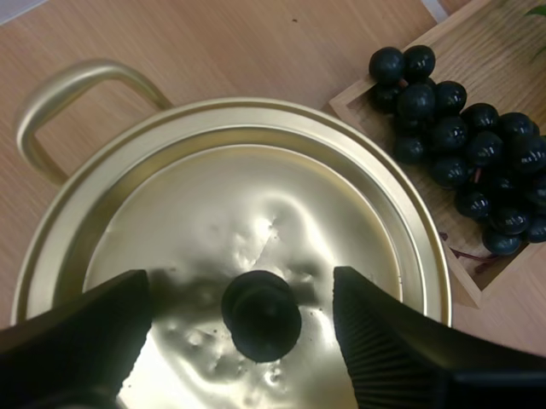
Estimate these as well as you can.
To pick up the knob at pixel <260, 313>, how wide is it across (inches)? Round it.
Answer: 1 inch
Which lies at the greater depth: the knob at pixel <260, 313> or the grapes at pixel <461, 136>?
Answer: the grapes
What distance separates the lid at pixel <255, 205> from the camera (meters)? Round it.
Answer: 0.14 meters
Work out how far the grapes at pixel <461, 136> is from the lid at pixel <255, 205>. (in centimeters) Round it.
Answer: 13 centimeters
